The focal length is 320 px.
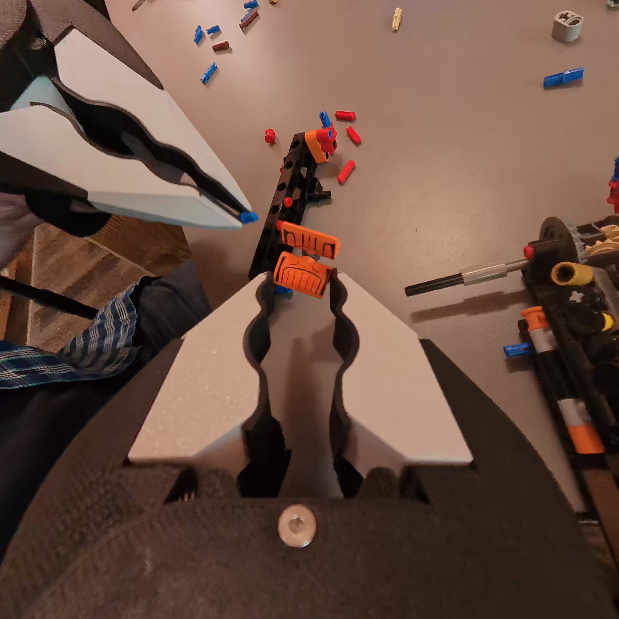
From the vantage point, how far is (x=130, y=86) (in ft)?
0.45

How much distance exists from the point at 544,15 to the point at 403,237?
15.7 centimetres

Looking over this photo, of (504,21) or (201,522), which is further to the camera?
(504,21)

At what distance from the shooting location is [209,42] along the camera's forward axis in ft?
1.18

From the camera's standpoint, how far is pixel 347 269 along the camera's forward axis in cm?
17.8

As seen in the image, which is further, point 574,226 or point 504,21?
point 504,21

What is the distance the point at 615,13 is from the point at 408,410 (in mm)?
241

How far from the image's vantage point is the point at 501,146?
166 millimetres

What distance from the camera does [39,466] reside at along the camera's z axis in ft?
0.54

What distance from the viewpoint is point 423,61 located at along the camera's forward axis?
0.21 m

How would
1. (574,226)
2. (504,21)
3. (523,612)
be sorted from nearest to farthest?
(523,612) → (574,226) → (504,21)

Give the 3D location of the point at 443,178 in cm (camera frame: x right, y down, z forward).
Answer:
(7.3, -7.1, 17.4)

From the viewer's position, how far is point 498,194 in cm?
15.8

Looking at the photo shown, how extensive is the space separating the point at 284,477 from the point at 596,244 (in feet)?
0.51

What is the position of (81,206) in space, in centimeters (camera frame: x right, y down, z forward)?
(-11.0, -5.0, 15.0)

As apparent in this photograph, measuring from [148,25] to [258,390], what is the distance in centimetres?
64.3

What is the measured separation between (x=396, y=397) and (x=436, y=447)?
14 mm

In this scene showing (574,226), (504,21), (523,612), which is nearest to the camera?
(523,612)

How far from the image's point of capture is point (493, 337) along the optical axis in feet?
0.45

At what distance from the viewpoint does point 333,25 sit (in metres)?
0.27

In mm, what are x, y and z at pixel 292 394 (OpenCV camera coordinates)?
(-9, 44, 164)

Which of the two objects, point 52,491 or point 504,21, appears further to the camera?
point 504,21

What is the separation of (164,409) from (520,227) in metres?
0.16
